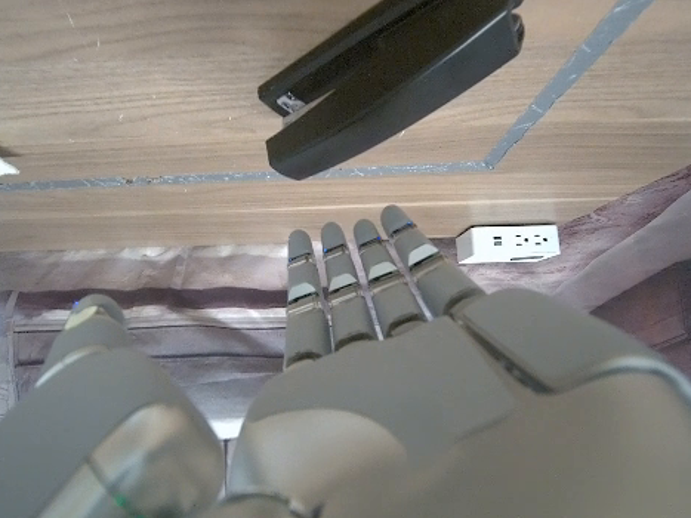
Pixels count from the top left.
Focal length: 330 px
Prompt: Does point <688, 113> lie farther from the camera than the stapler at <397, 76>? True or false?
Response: True

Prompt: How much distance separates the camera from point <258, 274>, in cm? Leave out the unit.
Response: 59.4

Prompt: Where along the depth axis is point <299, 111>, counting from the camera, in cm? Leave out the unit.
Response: 20.7

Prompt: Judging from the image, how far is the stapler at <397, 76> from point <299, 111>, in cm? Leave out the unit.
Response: 7.1

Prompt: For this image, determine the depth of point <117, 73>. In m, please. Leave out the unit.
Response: 0.198

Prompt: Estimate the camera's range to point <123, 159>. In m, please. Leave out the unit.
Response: 0.293

